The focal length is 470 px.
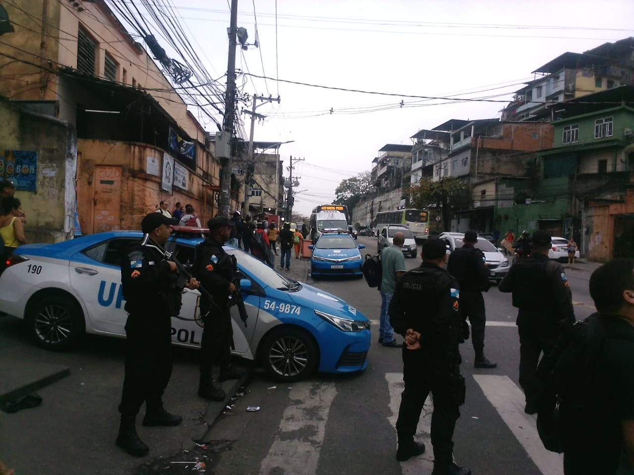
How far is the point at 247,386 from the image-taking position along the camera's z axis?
562cm

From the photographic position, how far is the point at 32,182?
39.4ft

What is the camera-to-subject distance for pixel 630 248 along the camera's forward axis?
26.5 m

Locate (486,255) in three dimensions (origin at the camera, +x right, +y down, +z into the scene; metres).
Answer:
(5.57, 0.58, 15.56)

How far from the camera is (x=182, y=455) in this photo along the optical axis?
12.7 ft

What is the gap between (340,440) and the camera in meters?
4.22

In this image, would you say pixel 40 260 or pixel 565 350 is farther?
pixel 40 260

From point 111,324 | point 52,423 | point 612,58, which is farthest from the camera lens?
point 612,58

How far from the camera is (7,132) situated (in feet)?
39.6

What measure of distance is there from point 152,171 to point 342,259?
7057mm

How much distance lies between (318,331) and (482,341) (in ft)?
7.70

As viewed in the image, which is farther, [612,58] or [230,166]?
[612,58]

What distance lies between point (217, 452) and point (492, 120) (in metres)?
56.1

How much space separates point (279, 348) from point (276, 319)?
1.13ft

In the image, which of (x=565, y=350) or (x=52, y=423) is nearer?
(x=565, y=350)

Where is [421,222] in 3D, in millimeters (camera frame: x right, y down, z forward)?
(9116, -1315, 41219)

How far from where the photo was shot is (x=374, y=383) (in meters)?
5.76

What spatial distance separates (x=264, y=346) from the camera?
18.5 ft

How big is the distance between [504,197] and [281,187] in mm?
40170

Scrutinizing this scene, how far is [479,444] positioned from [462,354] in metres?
3.04

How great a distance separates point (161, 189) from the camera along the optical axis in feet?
56.0

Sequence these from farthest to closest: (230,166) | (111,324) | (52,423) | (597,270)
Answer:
(230,166) > (111,324) > (52,423) > (597,270)

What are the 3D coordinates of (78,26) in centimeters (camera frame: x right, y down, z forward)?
(-768, -678, 1525)
